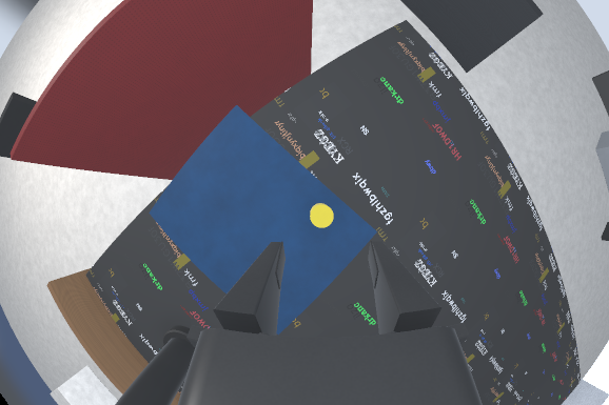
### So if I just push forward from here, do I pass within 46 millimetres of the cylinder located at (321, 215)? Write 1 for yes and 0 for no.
0

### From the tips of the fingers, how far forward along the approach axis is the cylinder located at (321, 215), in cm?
Approx. 19.4 centimetres.

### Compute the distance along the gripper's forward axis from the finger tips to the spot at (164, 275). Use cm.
Something like 15.9 centimetres.

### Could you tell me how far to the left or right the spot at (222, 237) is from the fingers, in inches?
6.5 inches to the left, roughly.

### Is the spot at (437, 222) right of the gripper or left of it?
Hmm, right.

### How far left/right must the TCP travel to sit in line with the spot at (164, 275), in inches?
Should be 11.3 inches to the left.

